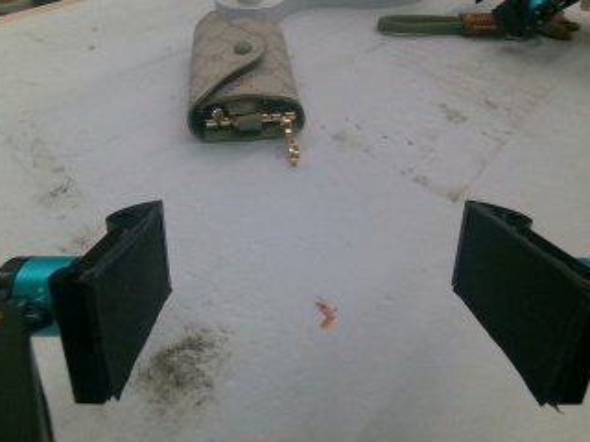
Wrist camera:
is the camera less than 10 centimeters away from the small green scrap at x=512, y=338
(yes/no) I can't find the small green scrap in this picture.
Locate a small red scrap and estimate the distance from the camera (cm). x=325, y=312, 15.1 centimeters
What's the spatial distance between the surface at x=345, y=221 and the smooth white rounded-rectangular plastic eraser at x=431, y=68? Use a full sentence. I can't tell, because I don't see any smooth white rounded-rectangular plastic eraser.
